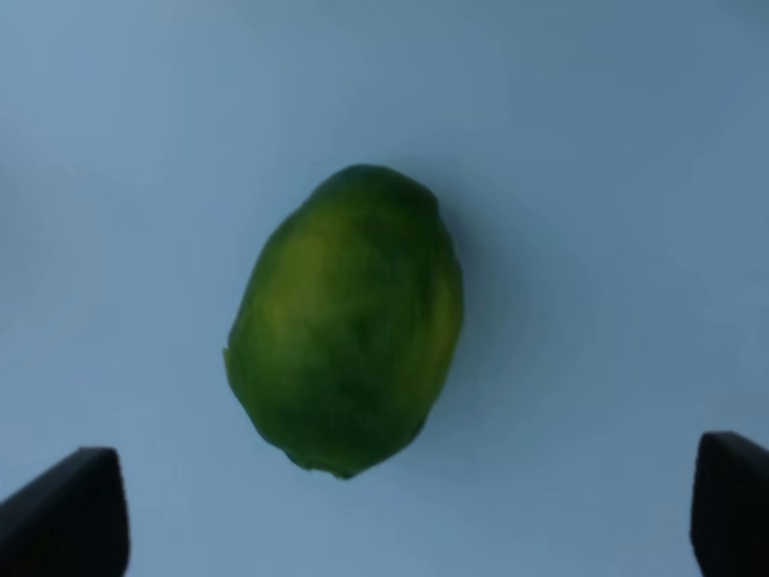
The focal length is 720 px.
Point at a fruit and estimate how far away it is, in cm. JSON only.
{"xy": [345, 331], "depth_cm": 17.7}
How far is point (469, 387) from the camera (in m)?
0.236
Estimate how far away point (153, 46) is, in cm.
23.2
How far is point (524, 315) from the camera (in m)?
0.234
